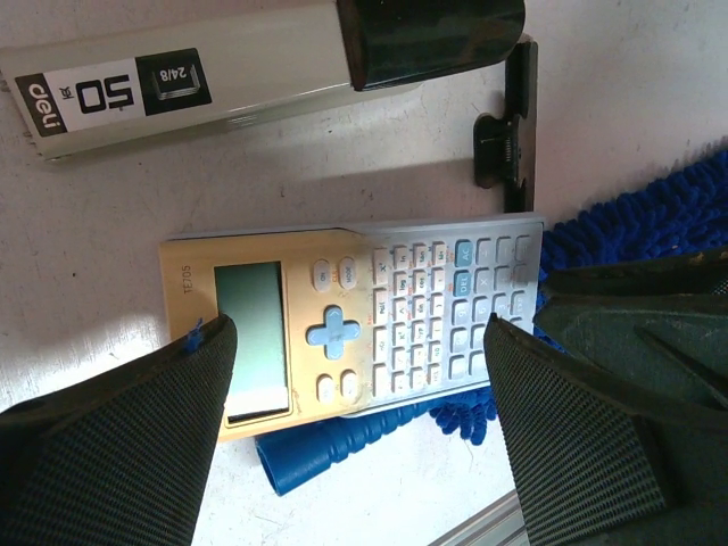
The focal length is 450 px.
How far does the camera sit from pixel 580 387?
0.292ft

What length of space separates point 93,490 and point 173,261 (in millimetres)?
78

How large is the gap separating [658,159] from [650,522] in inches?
13.36

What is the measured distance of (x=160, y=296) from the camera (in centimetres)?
15.9

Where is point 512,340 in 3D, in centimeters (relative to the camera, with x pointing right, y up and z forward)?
(4.2, -1.9, 12.6)

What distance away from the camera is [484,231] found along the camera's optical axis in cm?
18.8

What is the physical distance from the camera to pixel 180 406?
11.0 centimetres

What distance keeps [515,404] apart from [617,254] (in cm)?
20.4

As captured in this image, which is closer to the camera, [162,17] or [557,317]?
[162,17]

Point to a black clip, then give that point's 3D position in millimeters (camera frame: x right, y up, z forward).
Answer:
[506,124], at (72, 75, 225)

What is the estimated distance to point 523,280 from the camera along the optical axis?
205mm

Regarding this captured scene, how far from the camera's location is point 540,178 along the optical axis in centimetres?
26.0

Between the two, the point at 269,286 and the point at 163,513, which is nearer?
the point at 163,513

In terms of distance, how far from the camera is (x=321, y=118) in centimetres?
17.6

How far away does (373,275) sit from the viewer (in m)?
0.175

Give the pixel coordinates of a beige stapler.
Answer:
[193, 80]

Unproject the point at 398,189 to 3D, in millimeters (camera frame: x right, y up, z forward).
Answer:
(16, 38, 206)

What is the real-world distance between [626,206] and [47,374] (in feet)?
1.074

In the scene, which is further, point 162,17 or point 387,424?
point 387,424
